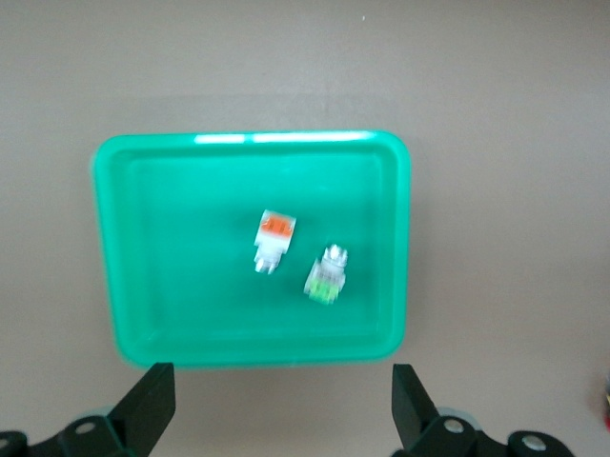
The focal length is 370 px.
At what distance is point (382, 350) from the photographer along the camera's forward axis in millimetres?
430

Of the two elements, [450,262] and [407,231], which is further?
[450,262]

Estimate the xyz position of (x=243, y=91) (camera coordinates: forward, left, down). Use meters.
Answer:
(0.394, 0.069, -0.151)

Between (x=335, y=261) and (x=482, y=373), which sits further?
(x=482, y=373)

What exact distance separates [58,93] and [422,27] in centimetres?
39.1

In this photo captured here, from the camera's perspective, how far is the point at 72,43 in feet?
1.237

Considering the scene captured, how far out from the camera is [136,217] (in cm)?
41.5

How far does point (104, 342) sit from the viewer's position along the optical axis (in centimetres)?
44.6

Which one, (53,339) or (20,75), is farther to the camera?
(53,339)

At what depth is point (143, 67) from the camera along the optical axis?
0.384 metres

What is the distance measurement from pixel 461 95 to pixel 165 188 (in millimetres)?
344

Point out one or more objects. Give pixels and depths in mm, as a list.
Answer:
- tray (172, 238): 422 mm

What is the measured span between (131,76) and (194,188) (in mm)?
132

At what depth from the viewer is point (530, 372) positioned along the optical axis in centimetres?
47.9

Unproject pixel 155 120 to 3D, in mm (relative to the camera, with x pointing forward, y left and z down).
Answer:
(396, 164, -121)

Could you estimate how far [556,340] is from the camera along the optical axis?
471 mm

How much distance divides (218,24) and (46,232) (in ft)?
0.985

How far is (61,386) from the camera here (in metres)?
0.455
